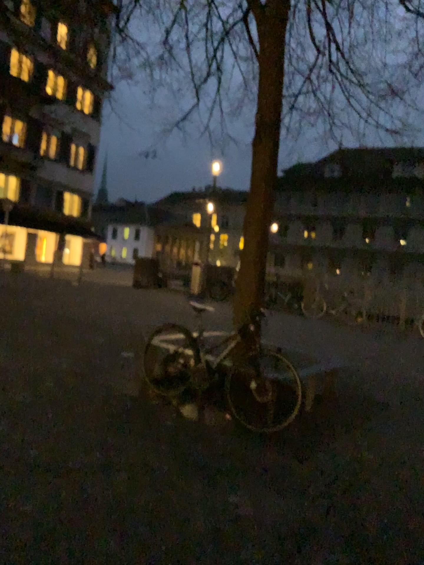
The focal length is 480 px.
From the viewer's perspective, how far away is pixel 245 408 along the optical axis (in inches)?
174

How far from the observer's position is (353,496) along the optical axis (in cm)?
293

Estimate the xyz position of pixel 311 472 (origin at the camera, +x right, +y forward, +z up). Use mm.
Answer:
(677, 3213, -1325)

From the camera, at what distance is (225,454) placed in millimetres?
3320

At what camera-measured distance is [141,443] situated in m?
3.28

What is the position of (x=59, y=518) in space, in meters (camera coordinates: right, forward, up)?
(-0.72, 2.27, -1.16)

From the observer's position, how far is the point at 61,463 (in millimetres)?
2846

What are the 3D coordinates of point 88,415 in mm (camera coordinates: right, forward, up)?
(-948, 3670, -1070)

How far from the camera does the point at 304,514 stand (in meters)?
2.63

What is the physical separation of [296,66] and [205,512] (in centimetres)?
331

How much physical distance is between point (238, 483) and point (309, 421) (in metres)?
1.61

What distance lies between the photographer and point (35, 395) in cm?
394

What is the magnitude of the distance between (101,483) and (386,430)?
2804mm

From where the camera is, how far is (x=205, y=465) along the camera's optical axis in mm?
3078

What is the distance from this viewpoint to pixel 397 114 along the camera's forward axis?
434cm
